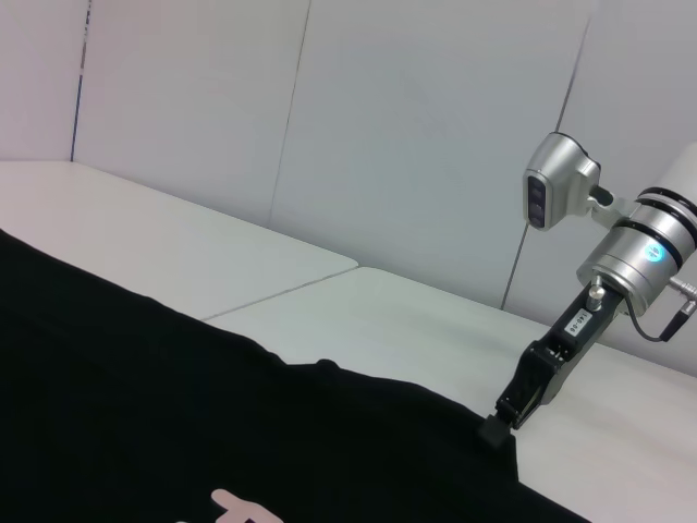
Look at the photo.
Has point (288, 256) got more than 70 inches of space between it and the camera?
no
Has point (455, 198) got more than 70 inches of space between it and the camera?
no
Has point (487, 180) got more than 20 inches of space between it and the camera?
yes
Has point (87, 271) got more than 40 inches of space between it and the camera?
no
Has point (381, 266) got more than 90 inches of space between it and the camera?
no
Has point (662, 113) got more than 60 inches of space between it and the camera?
no
